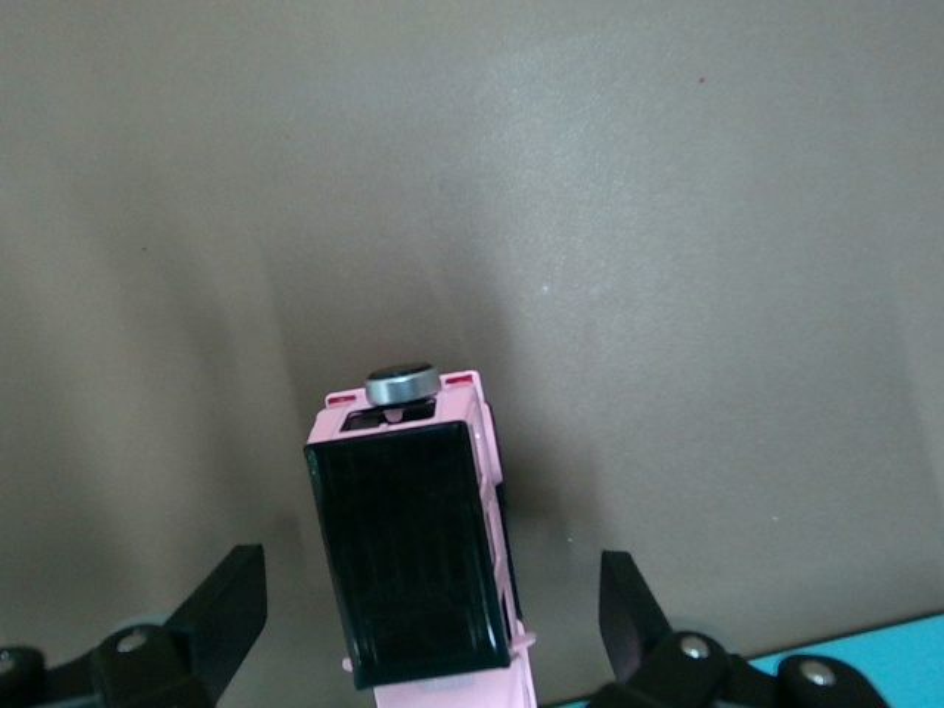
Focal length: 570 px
Query: How far to the left or right of where the gripper is pointing is the pink jeep toy (cm)? Return JSON. Count right as positive.
Result: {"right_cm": -0.7}
